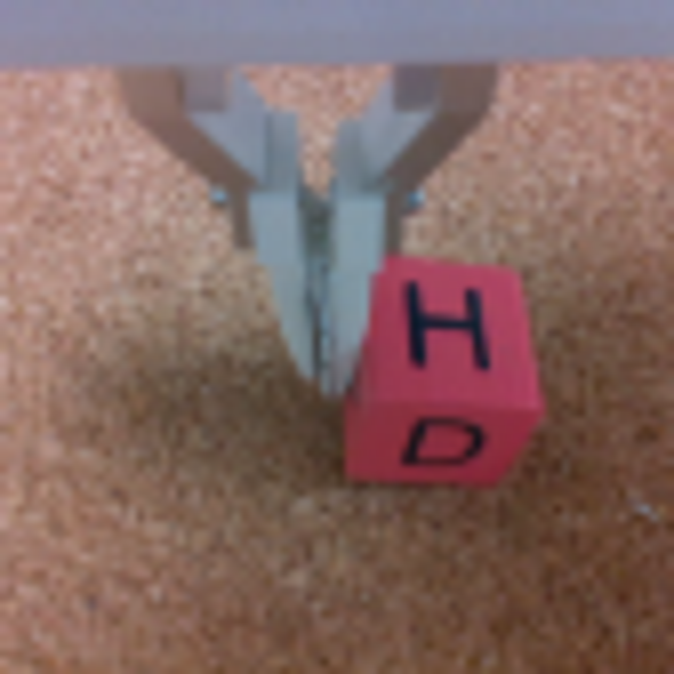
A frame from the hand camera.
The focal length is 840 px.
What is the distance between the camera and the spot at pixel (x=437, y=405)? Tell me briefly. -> Estimated at 16.4 centimeters.
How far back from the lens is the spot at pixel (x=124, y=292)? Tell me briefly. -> That's 22.1 centimeters.
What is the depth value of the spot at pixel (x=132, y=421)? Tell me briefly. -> I'd estimate 19.9 centimeters.
